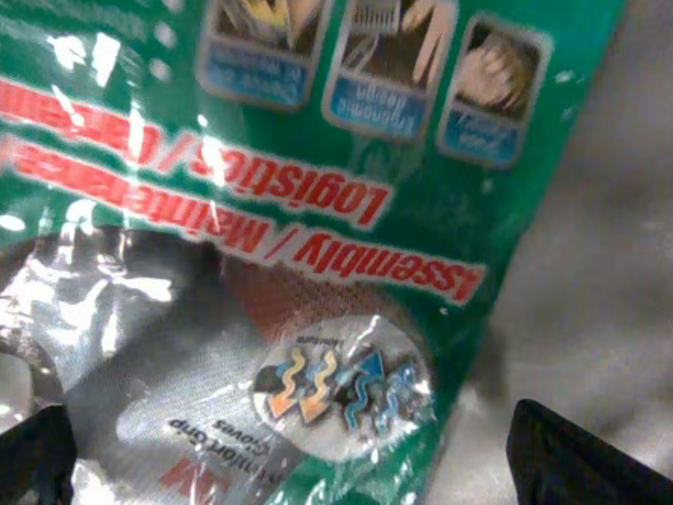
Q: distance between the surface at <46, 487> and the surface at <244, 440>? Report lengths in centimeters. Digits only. 3.5
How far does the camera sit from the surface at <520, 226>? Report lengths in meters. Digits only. 0.097
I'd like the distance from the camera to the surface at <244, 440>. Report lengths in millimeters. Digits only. 94
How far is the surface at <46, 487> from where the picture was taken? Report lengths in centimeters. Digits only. 8.0
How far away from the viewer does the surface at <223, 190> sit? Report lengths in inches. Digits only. 3.2
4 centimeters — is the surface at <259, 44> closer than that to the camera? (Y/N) N.
